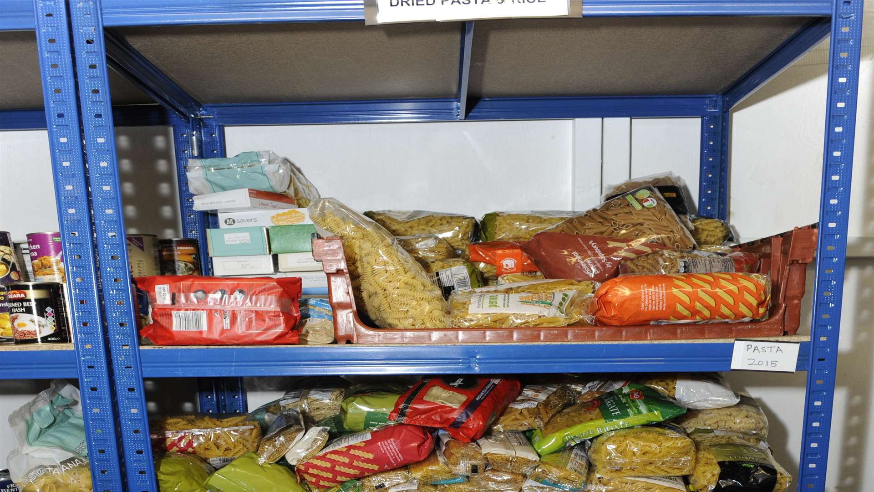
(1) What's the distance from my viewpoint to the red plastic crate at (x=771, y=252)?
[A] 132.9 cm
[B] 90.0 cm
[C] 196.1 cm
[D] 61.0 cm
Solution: [B] 90.0 cm
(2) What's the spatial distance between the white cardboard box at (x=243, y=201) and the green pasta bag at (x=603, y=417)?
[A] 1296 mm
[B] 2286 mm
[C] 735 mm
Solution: [C] 735 mm
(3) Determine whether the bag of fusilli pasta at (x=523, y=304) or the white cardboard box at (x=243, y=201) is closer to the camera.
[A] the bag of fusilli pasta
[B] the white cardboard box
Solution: [A] the bag of fusilli pasta
